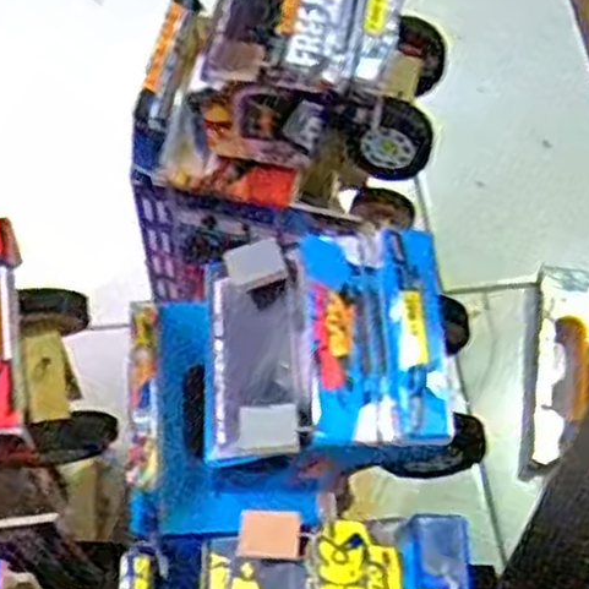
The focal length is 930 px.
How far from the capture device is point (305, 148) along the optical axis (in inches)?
20.21

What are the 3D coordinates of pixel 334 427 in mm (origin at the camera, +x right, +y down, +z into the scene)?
(17, 56, 383)

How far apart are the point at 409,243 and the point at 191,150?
0.172 meters

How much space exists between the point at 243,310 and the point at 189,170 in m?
0.149

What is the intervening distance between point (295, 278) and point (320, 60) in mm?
124

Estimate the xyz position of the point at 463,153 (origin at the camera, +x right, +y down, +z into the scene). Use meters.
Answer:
(0.156, -0.128, 0.869)

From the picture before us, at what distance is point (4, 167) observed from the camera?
0.861m

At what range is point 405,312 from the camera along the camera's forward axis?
1.322 feet

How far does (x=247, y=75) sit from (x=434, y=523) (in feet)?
0.793

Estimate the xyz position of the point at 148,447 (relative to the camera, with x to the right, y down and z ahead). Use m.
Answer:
(-0.067, 0.071, 0.425)

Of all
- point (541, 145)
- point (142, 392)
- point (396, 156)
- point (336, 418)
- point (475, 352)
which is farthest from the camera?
point (541, 145)

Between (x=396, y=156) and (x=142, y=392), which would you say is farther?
(x=396, y=156)

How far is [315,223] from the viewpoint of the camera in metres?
0.548

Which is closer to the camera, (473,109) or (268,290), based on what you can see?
(268,290)

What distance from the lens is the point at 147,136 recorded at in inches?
20.66

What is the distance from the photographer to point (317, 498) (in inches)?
17.42

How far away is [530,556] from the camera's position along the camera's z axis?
0.607m

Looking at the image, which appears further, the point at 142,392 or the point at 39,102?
the point at 39,102

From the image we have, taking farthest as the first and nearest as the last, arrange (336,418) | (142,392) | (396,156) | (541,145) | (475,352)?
1. (541,145)
2. (475,352)
3. (396,156)
4. (142,392)
5. (336,418)

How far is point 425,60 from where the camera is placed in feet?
1.758

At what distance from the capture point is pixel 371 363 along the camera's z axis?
1.301ft

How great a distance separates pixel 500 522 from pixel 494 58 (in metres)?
0.386
